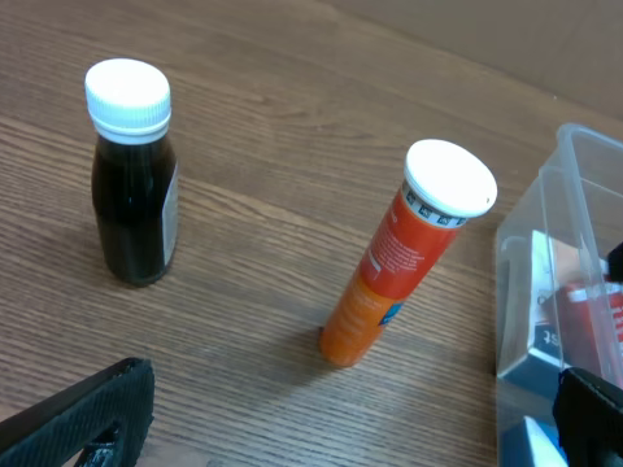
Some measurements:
**left or right of the jaws: the bottle at column 127, row 86
Answer in a sentence.**
I'm going with left.

**How far forward of the tool tip is the bottle at column 127, row 86, along the tool axis? Tell me briefly.**
About 9.5 cm, forward only.

**From the hand camera, give the bottle at column 127, row 86's vertical offset from the gripper centerline. Tell me briefly.**
5.3 cm up in the wrist view.

